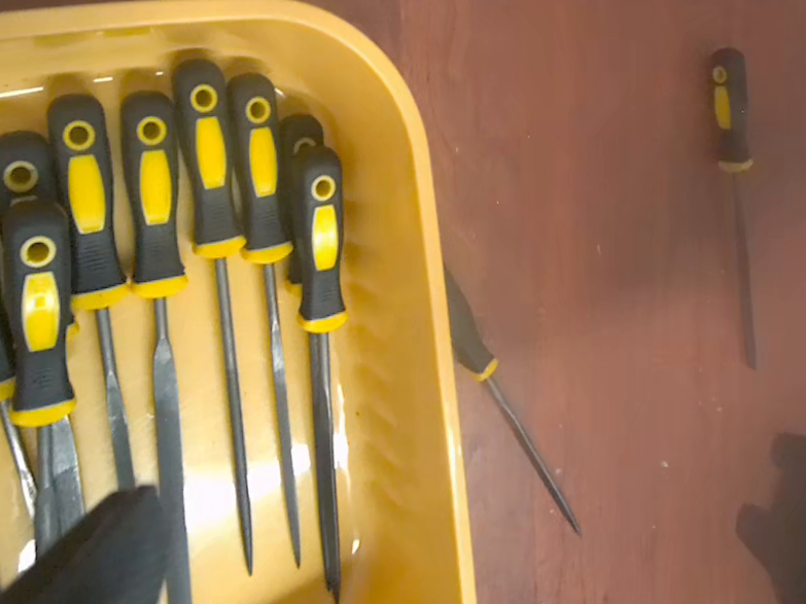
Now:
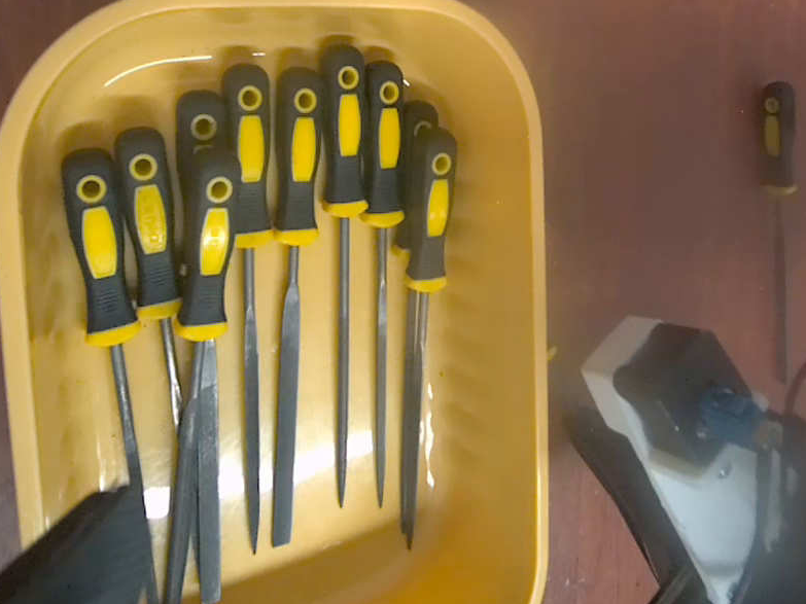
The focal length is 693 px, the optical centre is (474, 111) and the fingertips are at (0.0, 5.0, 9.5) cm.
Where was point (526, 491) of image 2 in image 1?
[446, 535]
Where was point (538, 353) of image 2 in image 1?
[446, 386]
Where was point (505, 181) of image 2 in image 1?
[396, 200]
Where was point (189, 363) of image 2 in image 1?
[35, 450]
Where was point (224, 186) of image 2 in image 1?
[45, 246]
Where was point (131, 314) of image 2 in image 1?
out of view
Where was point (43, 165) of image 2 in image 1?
out of view
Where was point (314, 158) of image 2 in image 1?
[171, 196]
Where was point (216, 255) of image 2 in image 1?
[45, 327]
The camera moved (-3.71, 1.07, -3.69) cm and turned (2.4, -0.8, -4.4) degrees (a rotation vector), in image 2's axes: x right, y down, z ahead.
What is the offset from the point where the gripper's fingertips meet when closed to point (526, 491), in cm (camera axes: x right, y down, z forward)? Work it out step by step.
Match in image 1: (446, 535)
Lens distortion: small
Corrected for the turn = (446, 535) rotated by (-2.4, 0.8, 4.4) degrees = (421, 572)
Disparity in x = 421 - 526 = -105 px
Pixels from centre = 421 - 474 = -53 px
Depth = (focal length * move right - pixels from centre * move ahead) / disparity = (693 * (-3.71) - (-53) * (-3.69)) / (-105) = (-2571.03 - 195.57) / (-105) = -2766.6 / (-105) = 26.3 cm
Right of the camera ~ 2.0 cm
Down from the camera ~ 13.5 cm
Offset = (right, down, depth) - fingertips = (2.0, 13.5, 26.3) - (0.0, 5.0, 9.5) = (2.0, 8.5, 16.8) cm
Between the fingers? no
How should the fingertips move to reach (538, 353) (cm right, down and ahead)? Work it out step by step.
Match in image 1: (446, 386)
Lens distortion: small
Corrected for the turn = (446, 386) rotated by (-2.4, 0.8, 4.4) degrees = (433, 417)
Disparity in x = 433 - 538 = -105 px
Pixels from centre = 433 - 474 = -41 px
Depth = (focal length * move right - pixels from centre * move ahead) / disparity = (693 * (-3.71) - (-41) * (-3.69)) / (-105) = (-2571.03 - 151.29) / (-105) = -2722.32 / (-105) = 25.9 cm
Right of the camera ~ 2.4 cm
Down from the camera ~ 8.5 cm
Offset = (right, down, depth) - fingertips = (2.4, 8.5, 25.9) - (0.0, 5.0, 9.5) = (2.4, 3.5, 16.4) cm
Between the fingers? no
